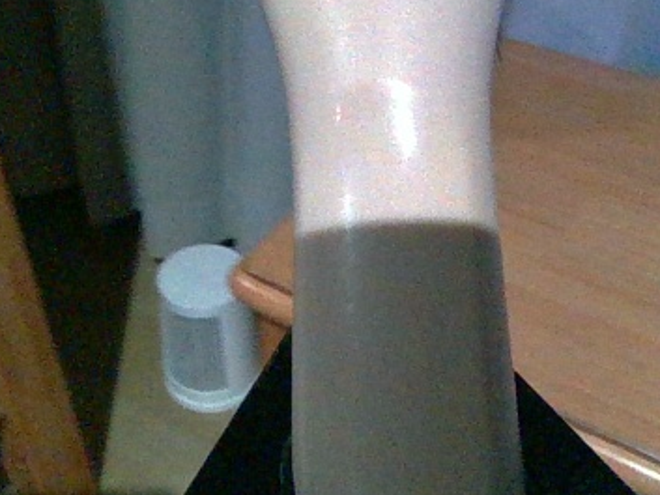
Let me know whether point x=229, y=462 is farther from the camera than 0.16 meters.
no
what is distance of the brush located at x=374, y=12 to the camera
0.081 meters
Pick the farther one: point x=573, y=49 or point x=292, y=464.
point x=573, y=49
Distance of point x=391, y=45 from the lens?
0.080 meters
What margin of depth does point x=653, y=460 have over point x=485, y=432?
0.308 meters
